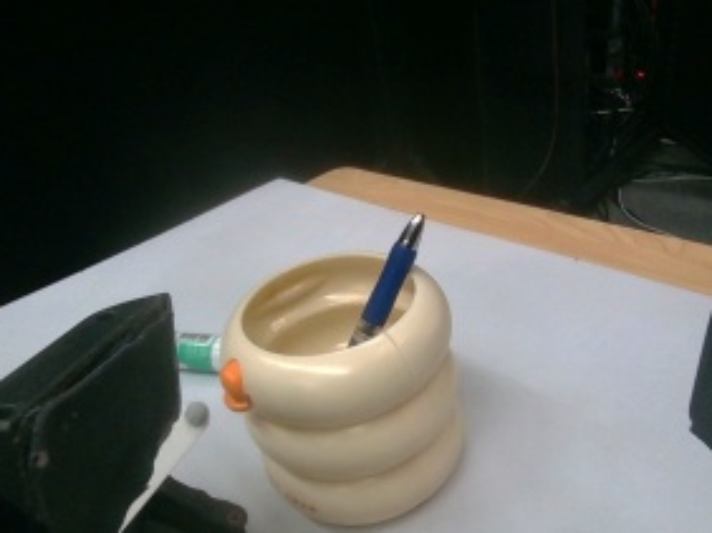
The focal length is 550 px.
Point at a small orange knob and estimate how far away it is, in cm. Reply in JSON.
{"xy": [236, 397], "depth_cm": 22.1}
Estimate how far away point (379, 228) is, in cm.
51.4
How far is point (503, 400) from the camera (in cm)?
30.7
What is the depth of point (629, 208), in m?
1.744
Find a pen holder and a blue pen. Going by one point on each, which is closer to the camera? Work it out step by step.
Pen holder: pixel (354, 420), depth ≈ 21.4 cm
Blue pen: pixel (402, 253), depth ≈ 23.7 cm
Depths: 21.4 < 23.7
Closer to the camera: pen holder
